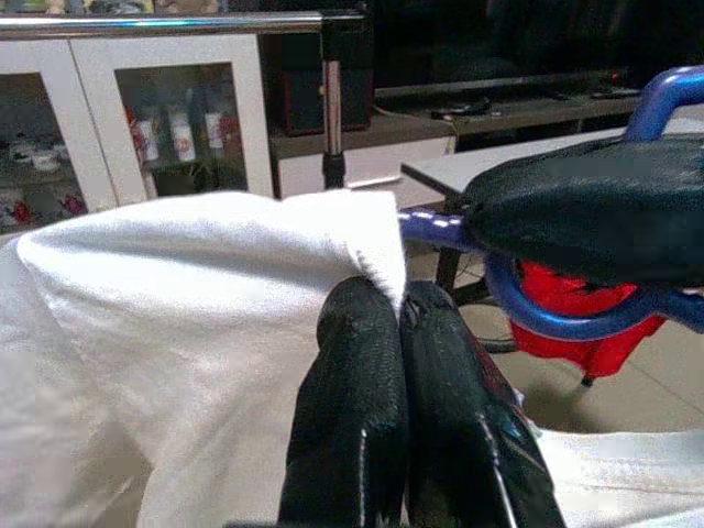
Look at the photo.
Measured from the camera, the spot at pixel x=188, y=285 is 11.5 cm away.
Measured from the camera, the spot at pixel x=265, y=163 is 102.2 cm away.
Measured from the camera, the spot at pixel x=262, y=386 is 12.4 cm away.
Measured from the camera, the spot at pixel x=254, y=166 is 102.0 cm away.
